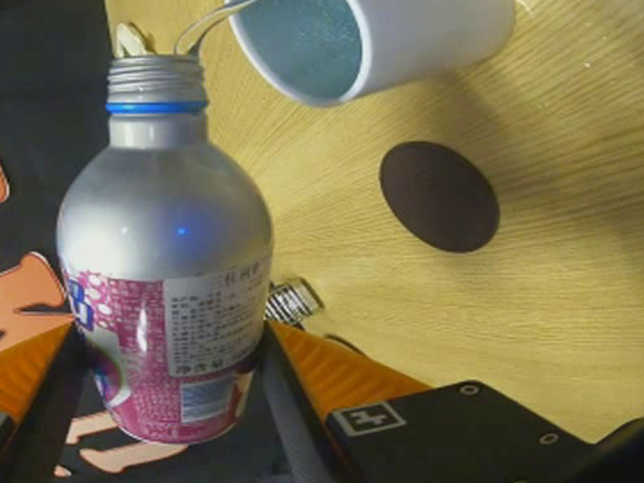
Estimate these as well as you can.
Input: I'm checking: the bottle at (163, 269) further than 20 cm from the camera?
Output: Nope
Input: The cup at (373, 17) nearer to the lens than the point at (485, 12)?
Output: Yep
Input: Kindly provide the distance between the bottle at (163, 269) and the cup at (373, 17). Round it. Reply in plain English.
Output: The segment joining the bottle at (163, 269) and the cup at (373, 17) has a length of 8 cm.
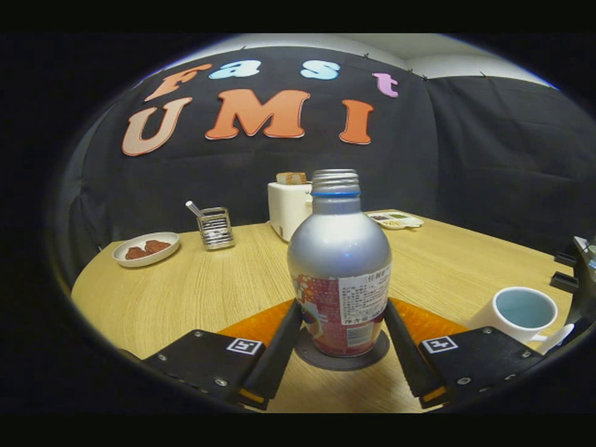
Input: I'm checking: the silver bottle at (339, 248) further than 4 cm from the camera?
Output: Yep
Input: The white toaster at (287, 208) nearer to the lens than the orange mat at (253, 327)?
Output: Nope
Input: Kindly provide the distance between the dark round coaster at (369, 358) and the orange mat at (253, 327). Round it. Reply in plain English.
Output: The segment joining the dark round coaster at (369, 358) and the orange mat at (253, 327) has a length of 10 cm.
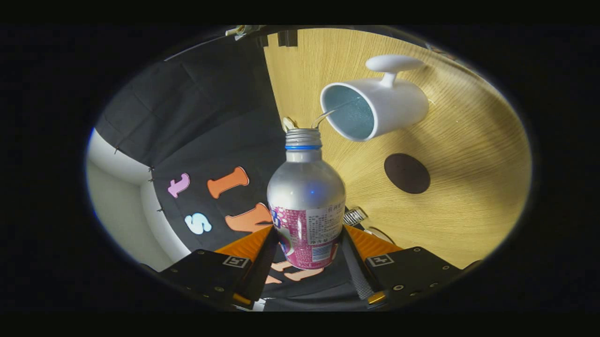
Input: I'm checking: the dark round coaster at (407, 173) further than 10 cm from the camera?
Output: Yep
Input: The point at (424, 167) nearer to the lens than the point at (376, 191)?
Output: Yep
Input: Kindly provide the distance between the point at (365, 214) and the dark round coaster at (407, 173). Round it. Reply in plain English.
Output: The segment joining the point at (365, 214) and the dark round coaster at (407, 173) has a length of 25 cm.
